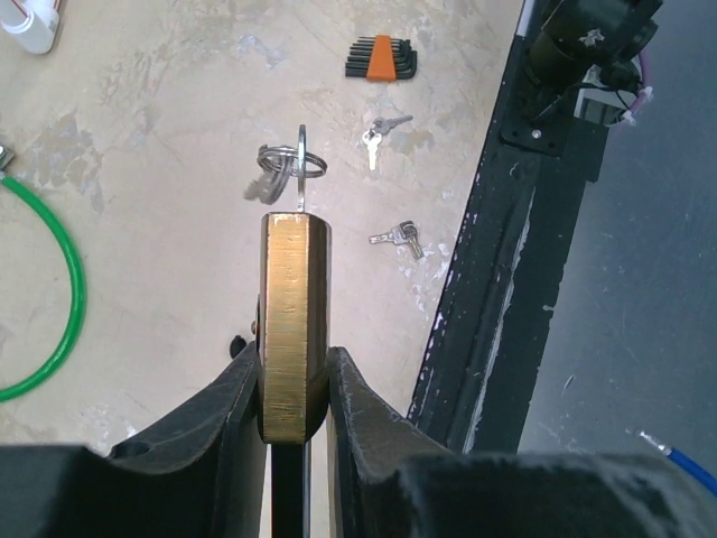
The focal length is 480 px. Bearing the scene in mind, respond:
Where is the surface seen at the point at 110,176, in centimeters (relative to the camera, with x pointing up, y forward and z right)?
(9.8, 48.9, -26.2)

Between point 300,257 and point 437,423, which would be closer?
point 300,257

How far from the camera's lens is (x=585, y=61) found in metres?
0.452

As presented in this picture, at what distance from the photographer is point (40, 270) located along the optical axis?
468 mm

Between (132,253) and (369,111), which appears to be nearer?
(132,253)

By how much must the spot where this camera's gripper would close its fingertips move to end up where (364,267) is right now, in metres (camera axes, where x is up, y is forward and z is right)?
(0.027, 0.352, 0.024)

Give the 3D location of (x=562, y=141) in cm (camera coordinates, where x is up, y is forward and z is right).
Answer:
(13.5, 52.7, 21.6)

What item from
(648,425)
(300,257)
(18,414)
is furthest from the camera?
(648,425)

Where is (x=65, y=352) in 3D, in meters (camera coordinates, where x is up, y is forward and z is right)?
(-0.082, 0.453, -0.290)

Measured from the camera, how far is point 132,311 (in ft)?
1.542

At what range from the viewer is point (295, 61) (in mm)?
528

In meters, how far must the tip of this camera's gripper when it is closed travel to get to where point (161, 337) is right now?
0.370

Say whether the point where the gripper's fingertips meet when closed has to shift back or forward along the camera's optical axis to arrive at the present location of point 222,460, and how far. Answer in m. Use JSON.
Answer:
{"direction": "back", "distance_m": 0.085}

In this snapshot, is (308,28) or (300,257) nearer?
(300,257)

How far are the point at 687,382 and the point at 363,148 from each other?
0.406 meters

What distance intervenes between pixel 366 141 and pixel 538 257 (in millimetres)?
216

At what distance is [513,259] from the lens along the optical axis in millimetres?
507

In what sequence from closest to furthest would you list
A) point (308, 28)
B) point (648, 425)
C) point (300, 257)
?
1. point (300, 257)
2. point (648, 425)
3. point (308, 28)

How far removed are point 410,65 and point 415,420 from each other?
0.375 meters

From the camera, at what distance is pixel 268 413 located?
88 mm

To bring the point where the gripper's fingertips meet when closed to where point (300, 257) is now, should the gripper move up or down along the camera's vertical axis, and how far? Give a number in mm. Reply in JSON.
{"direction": "up", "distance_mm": 28}

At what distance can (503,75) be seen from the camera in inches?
21.47

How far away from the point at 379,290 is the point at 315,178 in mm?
136

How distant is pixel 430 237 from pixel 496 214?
7.3 centimetres

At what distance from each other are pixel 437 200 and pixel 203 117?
266mm

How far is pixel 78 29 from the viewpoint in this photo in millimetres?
512

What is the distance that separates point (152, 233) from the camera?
1.588ft
